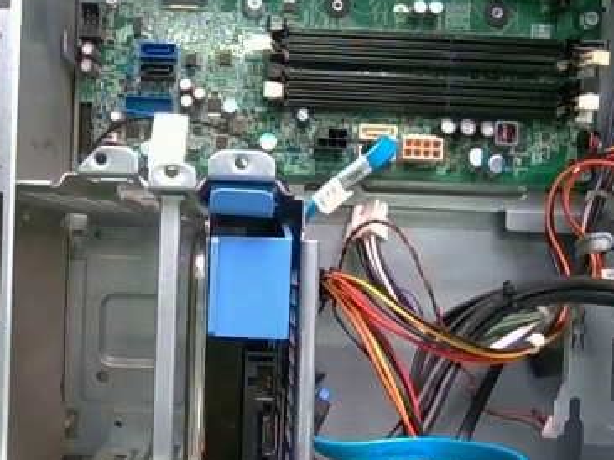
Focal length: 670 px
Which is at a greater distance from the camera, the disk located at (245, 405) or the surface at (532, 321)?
The surface at (532, 321).
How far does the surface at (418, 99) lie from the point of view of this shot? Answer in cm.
31.5 centimeters.
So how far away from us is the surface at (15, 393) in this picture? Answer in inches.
8.9 inches.
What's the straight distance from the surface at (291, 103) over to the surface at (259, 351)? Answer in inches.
6.3 inches.
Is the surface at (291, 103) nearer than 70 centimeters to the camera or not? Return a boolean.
True
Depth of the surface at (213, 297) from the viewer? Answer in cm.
16.8 centimeters.
